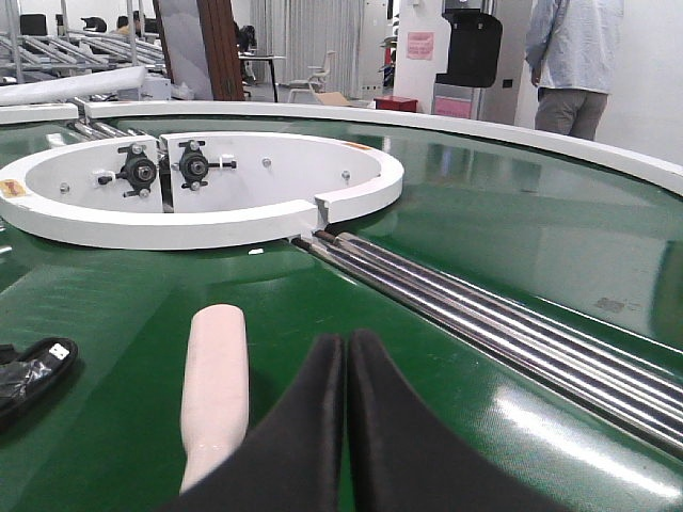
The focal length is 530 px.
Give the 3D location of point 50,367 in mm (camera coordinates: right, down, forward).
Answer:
(-211, 95, 387)

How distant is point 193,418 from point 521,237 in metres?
0.56

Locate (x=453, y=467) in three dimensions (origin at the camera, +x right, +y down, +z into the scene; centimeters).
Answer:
(1.4, 2.9, 6.7)

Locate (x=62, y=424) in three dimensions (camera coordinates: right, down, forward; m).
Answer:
(-0.188, 0.126, 0.359)

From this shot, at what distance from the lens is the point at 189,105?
163.7 cm

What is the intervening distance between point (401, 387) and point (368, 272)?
510 mm

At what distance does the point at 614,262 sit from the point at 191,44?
1.89 metres

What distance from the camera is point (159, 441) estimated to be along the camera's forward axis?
34.6 centimetres

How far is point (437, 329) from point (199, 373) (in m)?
0.24

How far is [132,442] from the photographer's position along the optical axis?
0.34 m

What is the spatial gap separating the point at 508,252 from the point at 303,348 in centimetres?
34.1

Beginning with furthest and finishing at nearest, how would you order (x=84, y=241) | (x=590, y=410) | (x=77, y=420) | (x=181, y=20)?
(x=181, y=20) → (x=84, y=241) → (x=590, y=410) → (x=77, y=420)

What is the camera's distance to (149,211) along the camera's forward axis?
42.84 inches

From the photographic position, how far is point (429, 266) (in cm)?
63.1

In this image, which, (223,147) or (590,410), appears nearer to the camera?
(590,410)

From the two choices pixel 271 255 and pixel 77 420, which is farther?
pixel 271 255

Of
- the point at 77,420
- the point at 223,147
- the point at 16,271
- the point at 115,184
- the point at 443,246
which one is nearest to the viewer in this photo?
the point at 77,420

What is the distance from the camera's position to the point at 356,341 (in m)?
0.12

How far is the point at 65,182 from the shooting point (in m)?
0.91

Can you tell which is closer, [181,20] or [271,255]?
[271,255]

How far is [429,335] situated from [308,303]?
0.406 ft

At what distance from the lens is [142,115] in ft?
5.14

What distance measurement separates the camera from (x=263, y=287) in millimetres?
553
